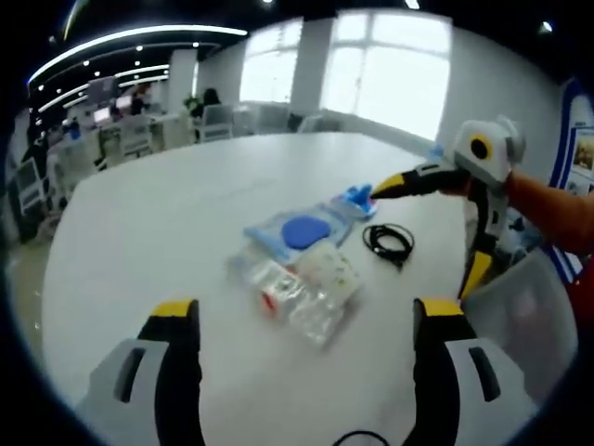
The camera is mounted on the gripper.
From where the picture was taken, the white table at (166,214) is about 0.4 m away.
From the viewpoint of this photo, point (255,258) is 0.3 m away.
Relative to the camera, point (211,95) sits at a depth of 2.3 m.
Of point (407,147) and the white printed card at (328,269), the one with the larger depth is point (407,147).
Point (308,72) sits 2.6 m from the camera.
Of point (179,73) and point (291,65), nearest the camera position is point (291,65).
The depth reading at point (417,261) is 0.4 m.
